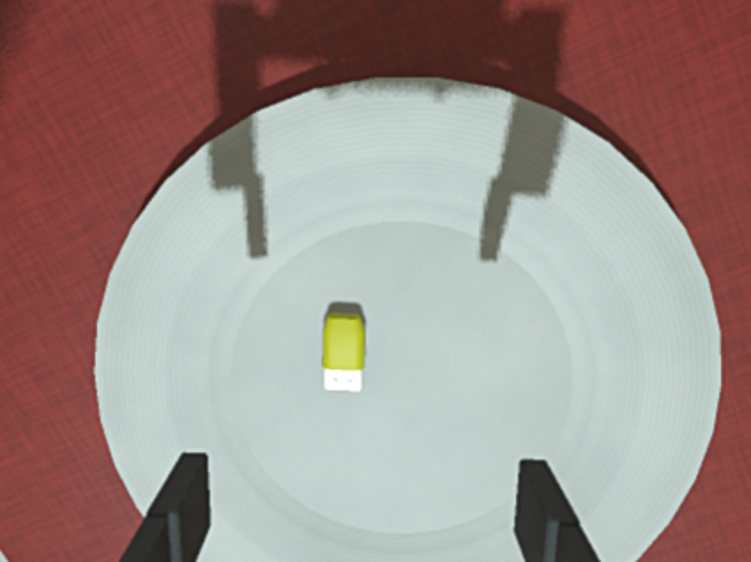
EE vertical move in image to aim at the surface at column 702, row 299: Up.
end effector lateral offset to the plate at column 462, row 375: Right 4 centimetres.
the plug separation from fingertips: 8 centimetres.
